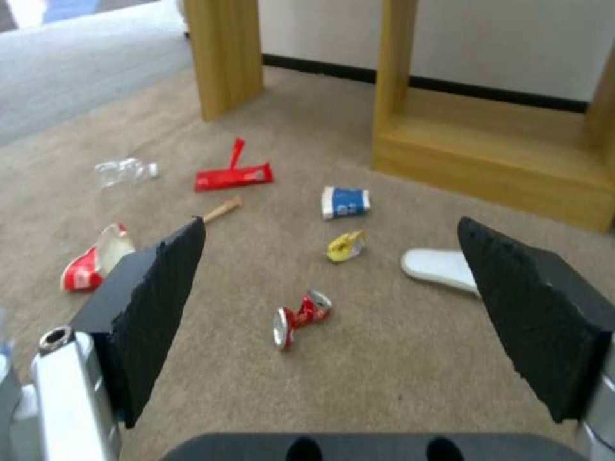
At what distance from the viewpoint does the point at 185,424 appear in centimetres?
45.6

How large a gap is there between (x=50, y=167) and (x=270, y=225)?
808 mm

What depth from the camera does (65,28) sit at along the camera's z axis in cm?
270.3

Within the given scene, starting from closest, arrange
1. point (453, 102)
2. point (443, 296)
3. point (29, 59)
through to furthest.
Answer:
point (443, 296) → point (453, 102) → point (29, 59)

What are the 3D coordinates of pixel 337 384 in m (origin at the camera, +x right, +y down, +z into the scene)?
(0.047, 0.187, 0.489)

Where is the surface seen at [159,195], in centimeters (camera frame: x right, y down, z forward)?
(-42.4, -7.1, 87.0)

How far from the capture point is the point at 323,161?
3.191ft

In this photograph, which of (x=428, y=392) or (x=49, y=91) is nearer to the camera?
(x=428, y=392)

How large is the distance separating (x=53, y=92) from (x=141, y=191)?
1116 millimetres

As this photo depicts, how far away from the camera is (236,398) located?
48.0cm

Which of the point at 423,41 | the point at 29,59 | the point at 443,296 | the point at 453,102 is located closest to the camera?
the point at 443,296

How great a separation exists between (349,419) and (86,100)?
1.62 metres

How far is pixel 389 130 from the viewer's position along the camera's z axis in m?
0.88

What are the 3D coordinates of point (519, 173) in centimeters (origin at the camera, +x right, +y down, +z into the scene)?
(51.1, -10.1, 73.5)

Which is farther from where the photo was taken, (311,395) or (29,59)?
(29,59)

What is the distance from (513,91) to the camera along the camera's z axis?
1195 mm

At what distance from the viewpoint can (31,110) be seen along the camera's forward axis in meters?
1.36

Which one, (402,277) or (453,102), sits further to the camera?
(453,102)

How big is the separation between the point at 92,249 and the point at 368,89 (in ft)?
3.84

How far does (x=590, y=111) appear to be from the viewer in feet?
2.81

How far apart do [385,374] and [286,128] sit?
822 mm

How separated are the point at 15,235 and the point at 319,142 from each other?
869mm

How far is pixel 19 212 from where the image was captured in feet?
2.75
